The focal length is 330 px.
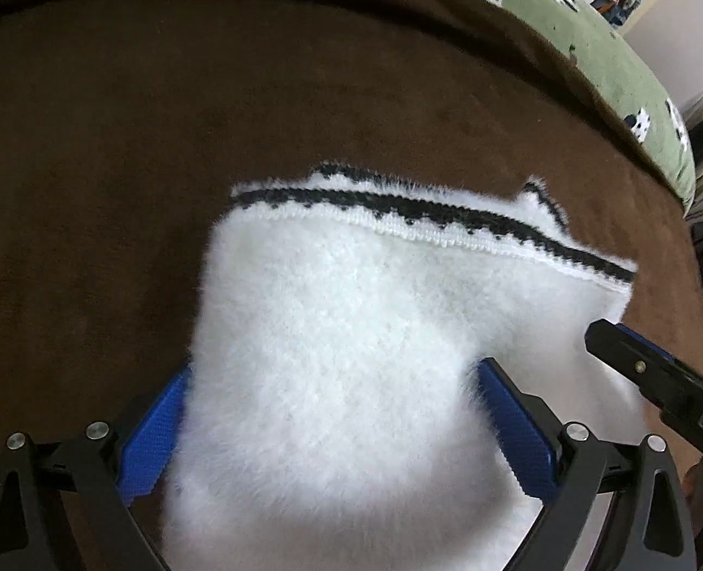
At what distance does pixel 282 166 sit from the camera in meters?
0.172

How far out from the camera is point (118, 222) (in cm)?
13.3

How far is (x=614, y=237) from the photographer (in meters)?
0.287

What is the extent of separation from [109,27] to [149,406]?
1.005ft

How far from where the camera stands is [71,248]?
0.120 meters

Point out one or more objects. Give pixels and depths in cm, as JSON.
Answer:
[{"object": "brown blanket", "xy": [114, 154], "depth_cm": 14.0}]

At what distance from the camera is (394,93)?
8.83 inches

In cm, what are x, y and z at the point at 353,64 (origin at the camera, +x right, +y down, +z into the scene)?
(0.4, -17.3, 22.0)

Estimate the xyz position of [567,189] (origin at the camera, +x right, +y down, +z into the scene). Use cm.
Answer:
(22.1, -9.3, 27.4)

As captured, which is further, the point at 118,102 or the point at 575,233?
the point at 575,233

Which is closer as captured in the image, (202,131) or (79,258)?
(79,258)

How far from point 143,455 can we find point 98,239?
0.113 metres

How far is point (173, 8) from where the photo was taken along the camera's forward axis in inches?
7.25

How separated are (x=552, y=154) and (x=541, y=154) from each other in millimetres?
25

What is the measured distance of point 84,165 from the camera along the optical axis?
0.432ft

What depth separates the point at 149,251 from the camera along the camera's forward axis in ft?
0.444

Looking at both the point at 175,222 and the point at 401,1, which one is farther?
the point at 401,1

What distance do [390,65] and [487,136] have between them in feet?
0.338
